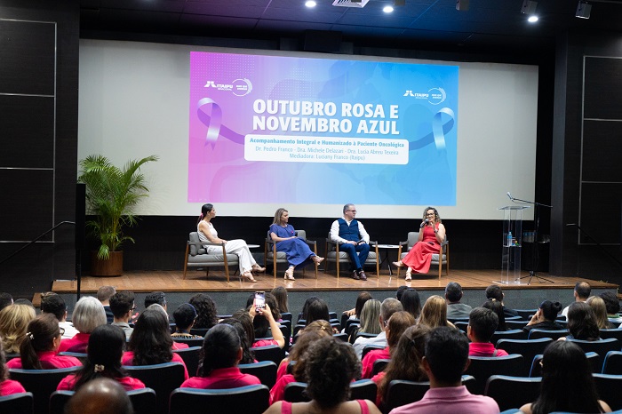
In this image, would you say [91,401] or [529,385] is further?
[529,385]

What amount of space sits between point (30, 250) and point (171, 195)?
2079 mm

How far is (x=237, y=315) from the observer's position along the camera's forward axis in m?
3.73

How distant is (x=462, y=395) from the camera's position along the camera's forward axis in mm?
2281

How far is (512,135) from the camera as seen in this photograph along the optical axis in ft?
36.0

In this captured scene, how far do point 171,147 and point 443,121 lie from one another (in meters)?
4.10

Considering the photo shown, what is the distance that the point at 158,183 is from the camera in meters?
9.75

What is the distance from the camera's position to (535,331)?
181 inches

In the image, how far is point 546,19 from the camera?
9492 mm

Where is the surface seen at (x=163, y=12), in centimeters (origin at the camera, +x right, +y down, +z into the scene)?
(-195, -258, 926)

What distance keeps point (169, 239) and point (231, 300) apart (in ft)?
7.99

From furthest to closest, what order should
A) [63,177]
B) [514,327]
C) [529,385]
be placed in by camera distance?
[63,177] → [514,327] → [529,385]

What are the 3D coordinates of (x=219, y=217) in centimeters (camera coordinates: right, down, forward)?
(-133, 15, 1022)

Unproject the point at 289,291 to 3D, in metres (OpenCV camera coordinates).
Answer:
(-0.26, 1.00, 8.23)

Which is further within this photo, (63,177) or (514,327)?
(63,177)

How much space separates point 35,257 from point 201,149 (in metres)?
2.71

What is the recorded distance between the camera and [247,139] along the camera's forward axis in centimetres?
999

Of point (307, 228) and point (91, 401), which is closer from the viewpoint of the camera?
point (91, 401)

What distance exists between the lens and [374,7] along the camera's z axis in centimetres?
896

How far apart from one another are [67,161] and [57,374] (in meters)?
6.03

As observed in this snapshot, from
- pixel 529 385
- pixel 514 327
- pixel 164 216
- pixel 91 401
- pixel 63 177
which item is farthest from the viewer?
pixel 164 216

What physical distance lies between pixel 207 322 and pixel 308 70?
6.28 meters

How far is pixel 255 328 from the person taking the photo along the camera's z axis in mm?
4324
